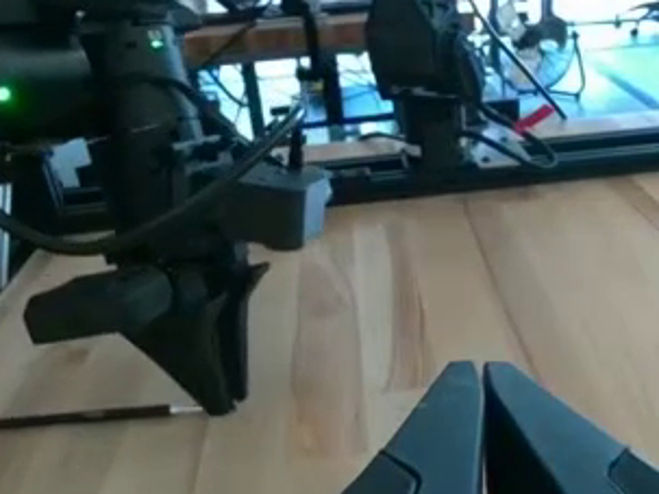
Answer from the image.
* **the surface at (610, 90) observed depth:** 139.8 in.
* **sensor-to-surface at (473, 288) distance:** 19.5 in.
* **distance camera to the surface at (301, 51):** 61.6 in.
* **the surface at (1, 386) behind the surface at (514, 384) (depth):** 14.6 in.
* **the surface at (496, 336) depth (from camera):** 17.2 in.
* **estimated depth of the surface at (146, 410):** 16.3 in.
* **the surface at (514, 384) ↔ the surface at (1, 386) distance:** 17.3 in.
